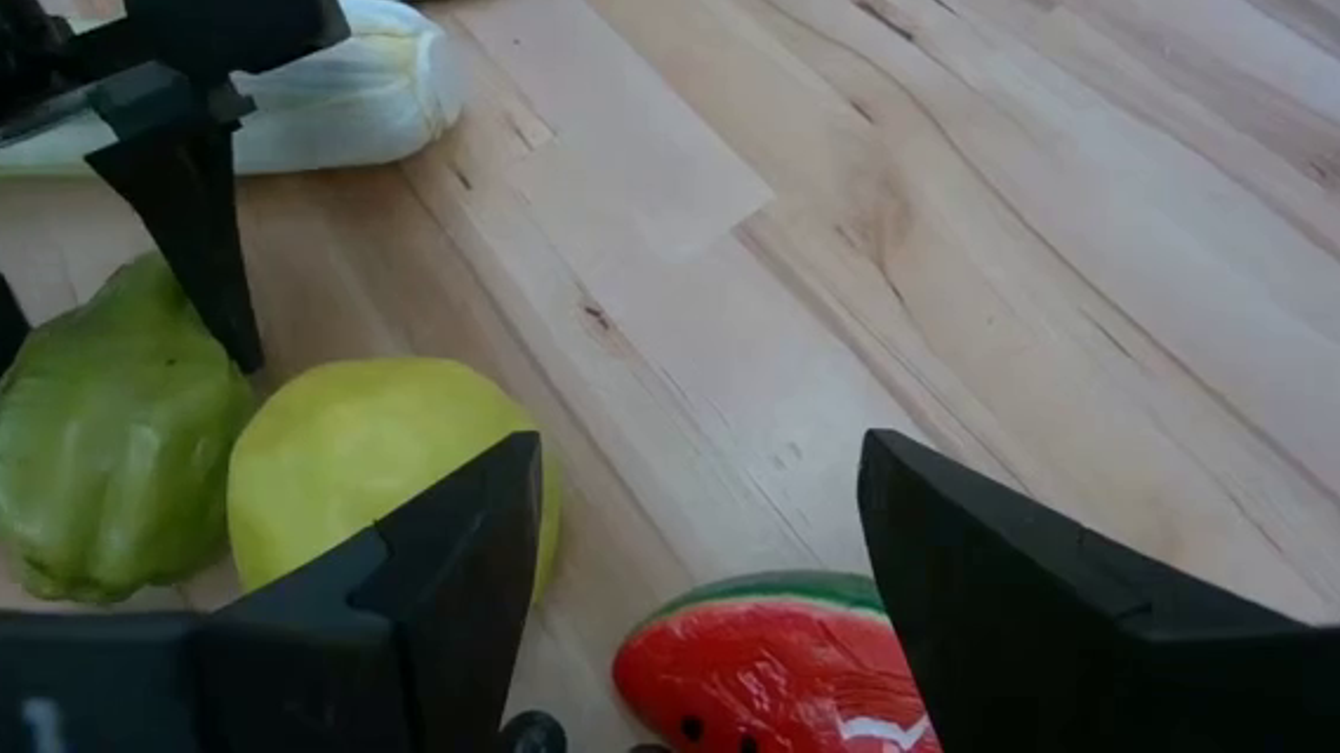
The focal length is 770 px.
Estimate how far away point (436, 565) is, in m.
0.068
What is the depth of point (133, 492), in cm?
18.5
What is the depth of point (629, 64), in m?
0.290
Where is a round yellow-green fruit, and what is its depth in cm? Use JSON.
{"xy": [375, 424], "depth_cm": 16.5}
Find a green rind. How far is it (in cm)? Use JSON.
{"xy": [846, 591], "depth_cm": 17.0}
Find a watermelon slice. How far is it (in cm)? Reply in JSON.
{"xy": [761, 669], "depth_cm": 17.2}
